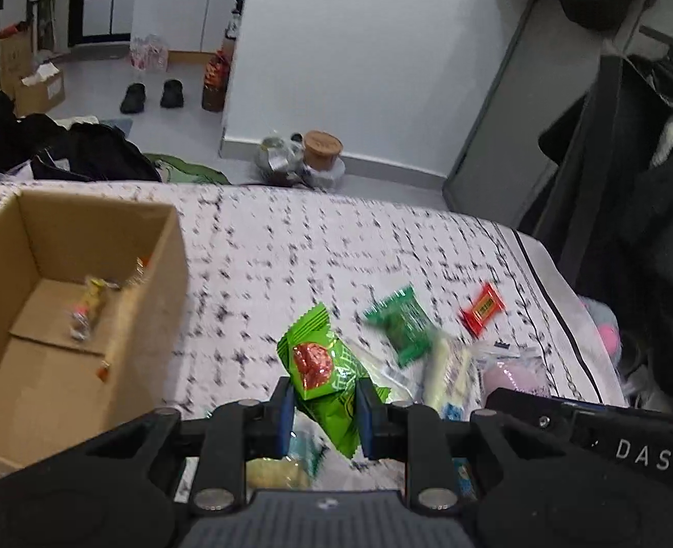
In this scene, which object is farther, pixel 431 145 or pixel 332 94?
pixel 431 145

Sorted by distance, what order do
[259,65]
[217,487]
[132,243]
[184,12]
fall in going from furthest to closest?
[184,12], [259,65], [132,243], [217,487]

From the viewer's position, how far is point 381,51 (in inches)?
44.87

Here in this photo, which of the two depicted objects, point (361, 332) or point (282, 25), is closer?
point (361, 332)

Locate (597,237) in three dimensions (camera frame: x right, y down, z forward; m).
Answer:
(0.310, -0.047, 0.378)

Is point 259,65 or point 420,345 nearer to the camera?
point 420,345

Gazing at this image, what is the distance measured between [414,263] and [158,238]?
256 millimetres

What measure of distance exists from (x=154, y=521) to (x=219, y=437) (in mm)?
33

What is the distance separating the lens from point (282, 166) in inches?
47.31

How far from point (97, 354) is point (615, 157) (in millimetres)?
563

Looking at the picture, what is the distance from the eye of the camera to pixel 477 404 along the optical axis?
30.5 cm

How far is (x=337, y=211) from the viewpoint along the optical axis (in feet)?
1.465

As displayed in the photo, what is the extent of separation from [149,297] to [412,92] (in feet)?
4.298

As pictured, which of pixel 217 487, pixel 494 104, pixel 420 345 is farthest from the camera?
pixel 494 104

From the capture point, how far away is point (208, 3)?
179.4 centimetres

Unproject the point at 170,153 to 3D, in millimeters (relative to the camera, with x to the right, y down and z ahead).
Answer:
(-614, -457, 1288)

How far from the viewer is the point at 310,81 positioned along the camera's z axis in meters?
1.199

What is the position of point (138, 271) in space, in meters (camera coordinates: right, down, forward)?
(-0.157, -0.004, 0.276)

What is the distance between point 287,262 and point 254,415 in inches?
11.06

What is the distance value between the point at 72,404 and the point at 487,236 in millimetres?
495

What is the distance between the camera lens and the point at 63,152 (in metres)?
0.800

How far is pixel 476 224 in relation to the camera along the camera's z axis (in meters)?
0.507

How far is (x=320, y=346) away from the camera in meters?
0.148
